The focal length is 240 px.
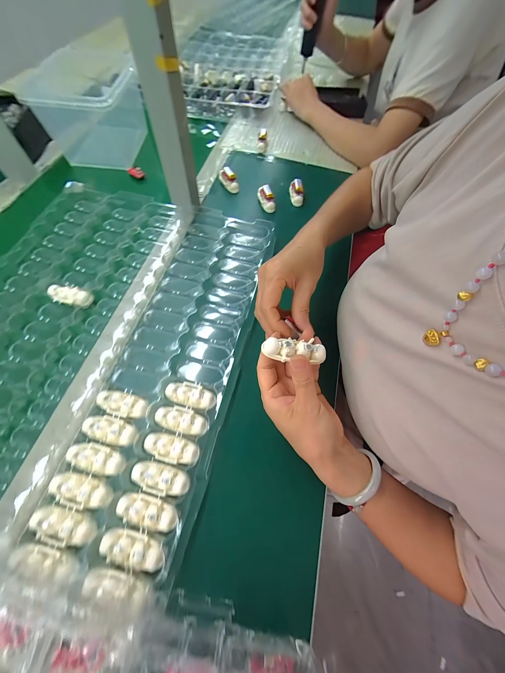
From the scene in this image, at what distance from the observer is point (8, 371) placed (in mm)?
322

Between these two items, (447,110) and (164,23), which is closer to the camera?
(164,23)

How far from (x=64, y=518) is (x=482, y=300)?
407mm

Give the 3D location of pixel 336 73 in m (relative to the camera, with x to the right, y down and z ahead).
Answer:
(0.253, -0.788, 0.706)

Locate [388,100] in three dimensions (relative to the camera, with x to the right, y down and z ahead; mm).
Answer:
(331, -576, 574)

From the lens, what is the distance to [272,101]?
591 millimetres

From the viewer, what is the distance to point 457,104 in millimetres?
512

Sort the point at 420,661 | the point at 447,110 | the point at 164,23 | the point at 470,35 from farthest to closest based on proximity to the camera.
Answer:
the point at 420,661 → the point at 447,110 → the point at 470,35 → the point at 164,23

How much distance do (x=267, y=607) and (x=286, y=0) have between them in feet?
5.936

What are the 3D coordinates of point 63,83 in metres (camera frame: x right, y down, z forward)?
(-0.528, -0.706, 0.657)

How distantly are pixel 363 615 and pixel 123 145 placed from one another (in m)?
1.587

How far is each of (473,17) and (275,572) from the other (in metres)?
0.821

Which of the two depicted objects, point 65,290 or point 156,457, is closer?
point 156,457

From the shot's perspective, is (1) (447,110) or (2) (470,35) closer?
(2) (470,35)

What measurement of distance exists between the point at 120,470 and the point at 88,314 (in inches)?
8.62

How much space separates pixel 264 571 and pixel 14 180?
768 mm

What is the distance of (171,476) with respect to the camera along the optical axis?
25.4 cm

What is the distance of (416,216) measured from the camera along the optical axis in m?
0.217

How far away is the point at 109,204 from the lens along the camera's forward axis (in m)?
0.438

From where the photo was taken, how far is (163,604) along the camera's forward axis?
0.196 m

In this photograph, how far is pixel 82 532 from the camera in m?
0.230

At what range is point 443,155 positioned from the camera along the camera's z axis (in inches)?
7.75

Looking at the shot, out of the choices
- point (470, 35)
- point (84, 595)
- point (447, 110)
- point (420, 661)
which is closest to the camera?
point (84, 595)
